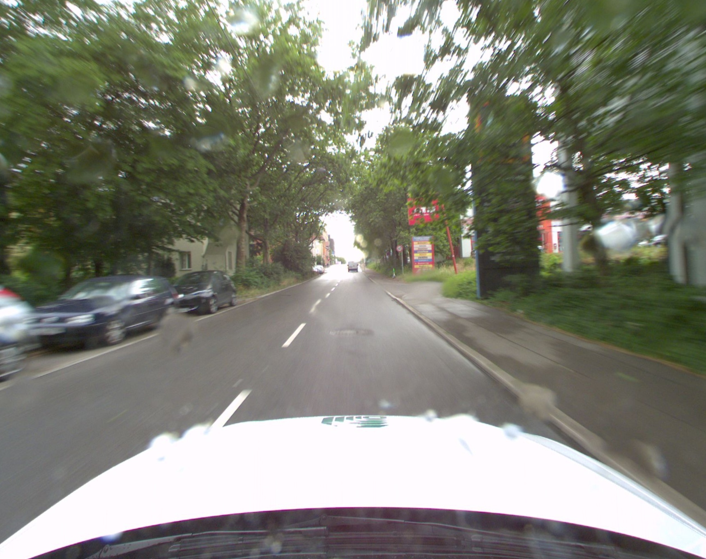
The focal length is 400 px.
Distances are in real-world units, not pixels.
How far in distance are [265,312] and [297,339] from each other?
5.55m

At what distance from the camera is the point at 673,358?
17.8ft

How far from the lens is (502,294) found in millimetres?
13999

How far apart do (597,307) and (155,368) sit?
8.28 metres

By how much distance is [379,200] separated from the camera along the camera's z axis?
42.1 meters

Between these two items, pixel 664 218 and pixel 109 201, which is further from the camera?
pixel 664 218

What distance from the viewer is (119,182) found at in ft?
48.9

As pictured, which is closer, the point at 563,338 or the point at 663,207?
the point at 563,338

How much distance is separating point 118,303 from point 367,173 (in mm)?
7285

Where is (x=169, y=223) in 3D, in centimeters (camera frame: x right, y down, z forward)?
(-834, -254, 1788)

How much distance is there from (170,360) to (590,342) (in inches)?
280

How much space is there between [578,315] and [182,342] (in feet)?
27.4

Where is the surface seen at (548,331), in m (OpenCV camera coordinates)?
(3.82, 0.99, 7.87)

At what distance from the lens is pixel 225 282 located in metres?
15.6

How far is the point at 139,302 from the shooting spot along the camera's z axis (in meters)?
9.51

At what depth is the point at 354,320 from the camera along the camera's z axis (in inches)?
451

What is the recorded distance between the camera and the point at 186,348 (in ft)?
25.7

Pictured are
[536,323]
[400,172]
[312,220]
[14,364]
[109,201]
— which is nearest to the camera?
[14,364]

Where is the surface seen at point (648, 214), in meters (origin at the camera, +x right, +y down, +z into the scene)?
(13.97, -3.06, 18.87)

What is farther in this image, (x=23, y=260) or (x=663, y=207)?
(x=23, y=260)

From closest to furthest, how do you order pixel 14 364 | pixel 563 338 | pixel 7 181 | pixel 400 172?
pixel 14 364 → pixel 563 338 → pixel 400 172 → pixel 7 181

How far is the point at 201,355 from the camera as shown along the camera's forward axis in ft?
23.3

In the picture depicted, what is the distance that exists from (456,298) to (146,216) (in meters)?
15.0
